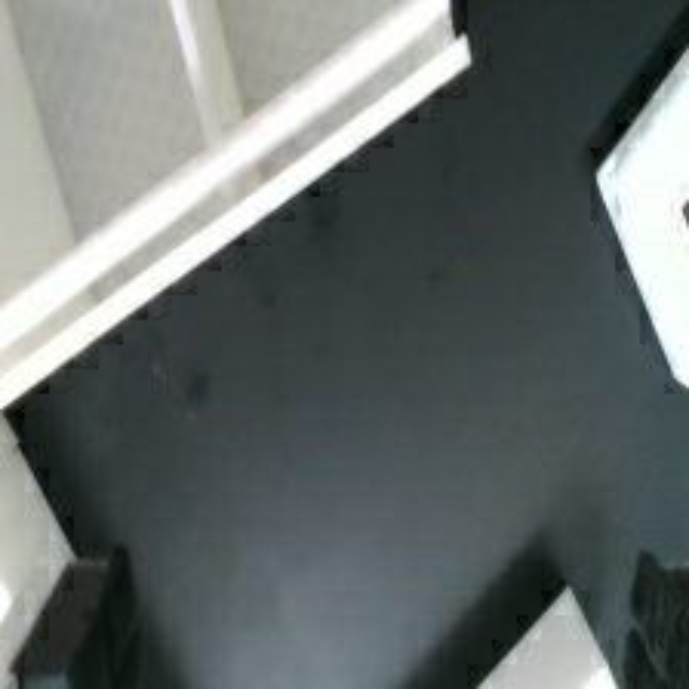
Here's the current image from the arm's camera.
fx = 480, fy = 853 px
[request] Could you estimate how far point (312, 32) is from the camera?
[a] 13.6 in [b] 3.1 in [c] 6.5 in [d] 1.5 in
[reply] [c] 6.5 in
[request] distance from camera to point (195, 432)?
[a] 7.2 in [b] 4.0 in
[reply] [a] 7.2 in
[request] depth of point (10, 84)
[a] 6.2 in [b] 12.8 in [c] 1.4 in [d] 3.0 in
[reply] [a] 6.2 in
[request] Where along the depth axis is point (527, 610), counting from the camera?
[a] 7.5 in [b] 12.1 in
[reply] [a] 7.5 in
[request] Please tell me the depth of point (232, 259) as seen from the camera.
[a] 3.6 in [b] 6.9 in
[reply] [b] 6.9 in
